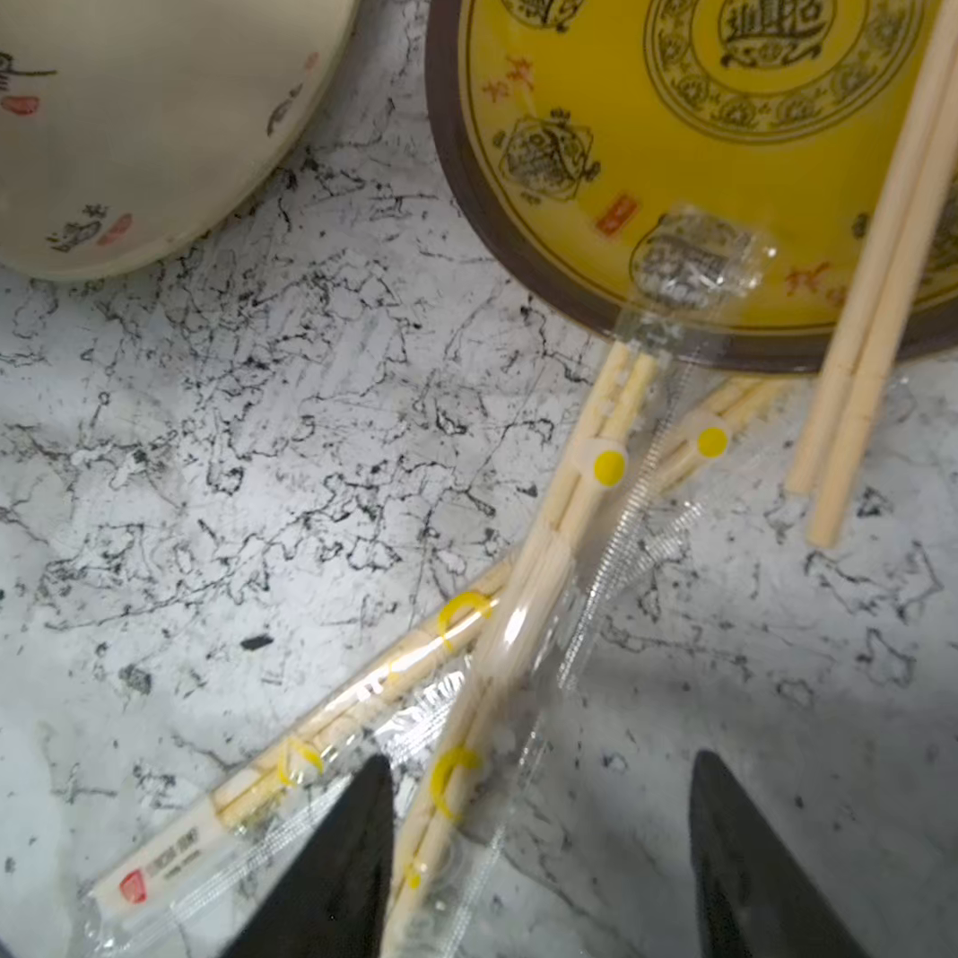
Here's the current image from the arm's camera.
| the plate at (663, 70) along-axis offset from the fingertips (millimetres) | 97 |
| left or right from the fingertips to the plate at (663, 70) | right |
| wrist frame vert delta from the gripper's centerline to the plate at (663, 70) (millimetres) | 99 up |
